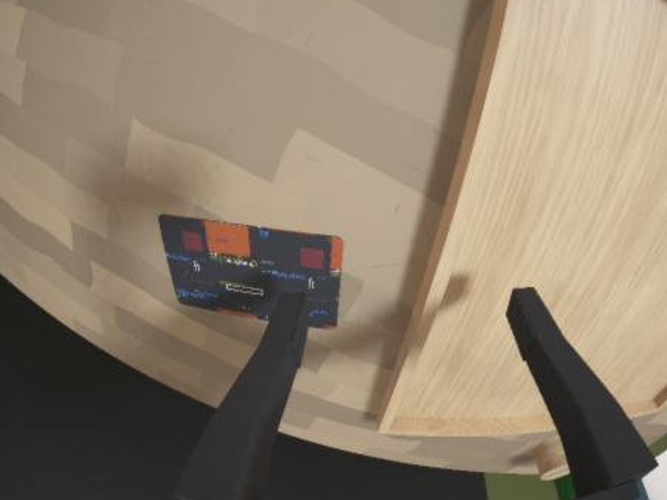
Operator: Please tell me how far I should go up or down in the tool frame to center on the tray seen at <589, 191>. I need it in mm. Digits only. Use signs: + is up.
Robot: +34
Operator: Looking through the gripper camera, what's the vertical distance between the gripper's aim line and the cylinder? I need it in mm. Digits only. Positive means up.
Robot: -200
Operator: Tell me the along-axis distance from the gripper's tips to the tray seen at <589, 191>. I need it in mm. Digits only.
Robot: 25
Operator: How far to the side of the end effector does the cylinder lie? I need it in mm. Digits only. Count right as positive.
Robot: +135
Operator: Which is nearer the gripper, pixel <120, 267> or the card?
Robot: card
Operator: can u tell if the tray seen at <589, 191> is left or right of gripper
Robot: right
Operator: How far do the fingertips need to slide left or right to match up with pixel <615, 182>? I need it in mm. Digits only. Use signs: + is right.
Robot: +88
